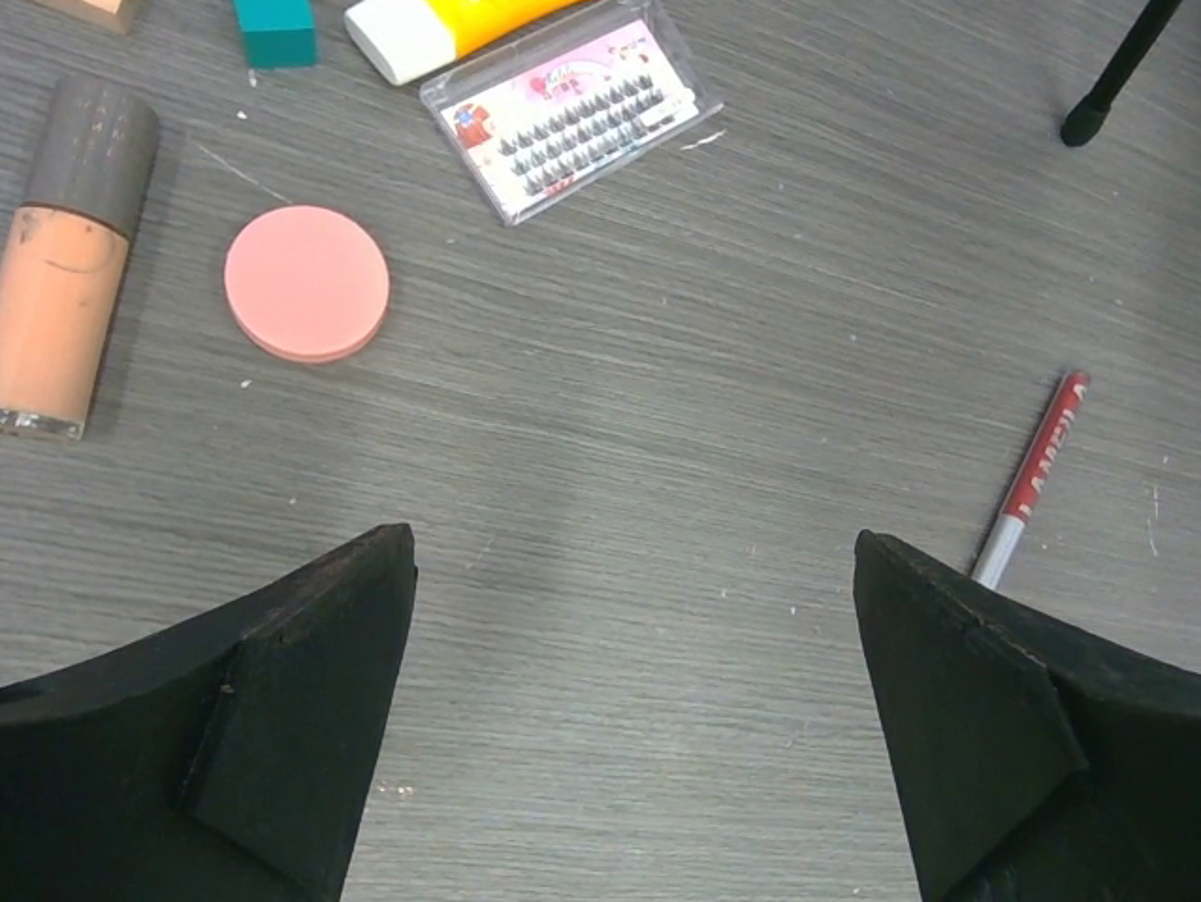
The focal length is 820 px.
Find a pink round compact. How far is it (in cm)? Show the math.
Location: (304, 262)
Opposite edges: (226, 284), (388, 284)
Apparent span = 388 - 226 = 162 px
Physical span ≈ 5.4 cm
Distance from the camera = focal length × physical span / apparent span = 820 × 5.4 / 162 = 27.3 cm
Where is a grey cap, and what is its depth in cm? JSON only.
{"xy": [98, 134], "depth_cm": 26.0}
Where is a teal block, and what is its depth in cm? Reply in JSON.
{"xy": [277, 49], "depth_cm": 29.6}
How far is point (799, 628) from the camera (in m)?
0.357
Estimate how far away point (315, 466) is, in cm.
29.6
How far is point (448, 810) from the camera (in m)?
0.299
